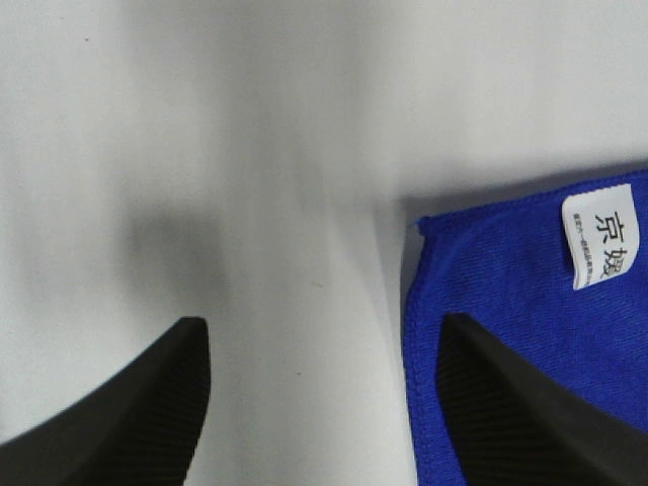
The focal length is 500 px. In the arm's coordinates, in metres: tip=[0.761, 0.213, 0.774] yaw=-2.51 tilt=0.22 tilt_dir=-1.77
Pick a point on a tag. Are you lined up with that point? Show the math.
Tag: pixel (599, 218)
Spot straight below the gripper: (297, 288)
Error right in the picture ≈ 0.098 m
Error up in the picture ≈ 0.025 m
Picture right, in the arm's axes = (cos(yaw), sin(yaw)) = (cos(-2.51), sin(-2.51)) = (-0.807, -0.590)
Picture up, in the arm's axes = (-sin(yaw), cos(yaw)) = (0.590, -0.807)
Move = error right * picture right + error up * picture up = 0.098 * (-0.807, -0.590) + 0.025 * (0.590, -0.807) = (-0.064, -0.078) m
Goal = tip + move = (0.761, 0.213) + (-0.064, -0.078) = (0.697, 0.135) m
Distance to move = sqrt((-0.064)^2 + (-0.078)^2) = 0.101 m
Lined up (within 0.02 m)? 0.101 >= 0.02, so no
